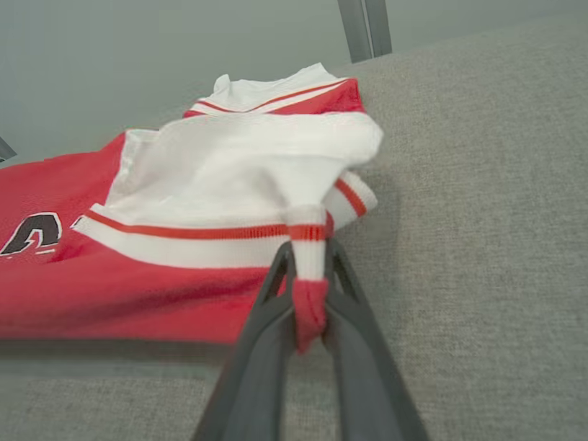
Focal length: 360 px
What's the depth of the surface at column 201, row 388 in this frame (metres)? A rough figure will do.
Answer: ~0.15 m.
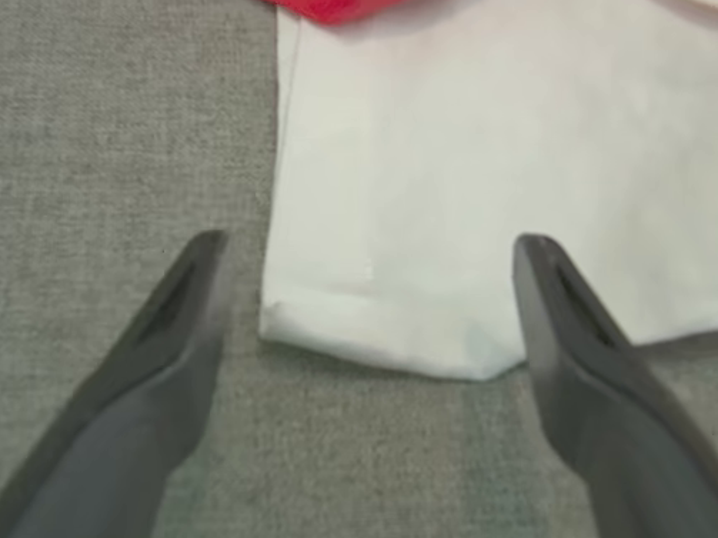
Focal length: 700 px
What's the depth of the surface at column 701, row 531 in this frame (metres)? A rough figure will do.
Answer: ~0.07 m.
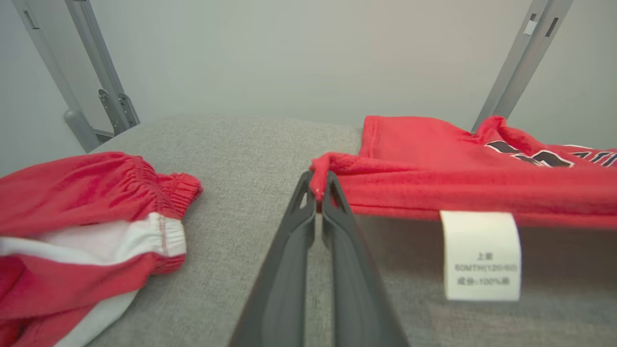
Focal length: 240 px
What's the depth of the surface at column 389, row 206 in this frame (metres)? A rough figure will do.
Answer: ~0.10 m.
